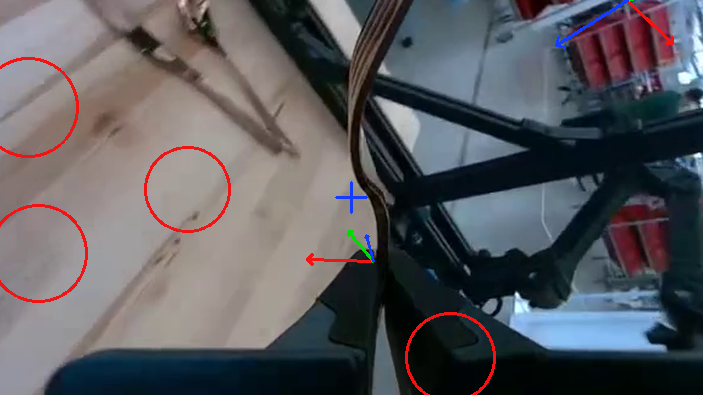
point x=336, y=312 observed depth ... 0.069 m
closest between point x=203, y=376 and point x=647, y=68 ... point x=203, y=376
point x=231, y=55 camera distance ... 0.389 m
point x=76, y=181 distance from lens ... 0.261 m
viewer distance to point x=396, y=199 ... 0.593 m
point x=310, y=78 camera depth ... 0.477 m
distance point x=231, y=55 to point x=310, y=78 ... 0.113 m
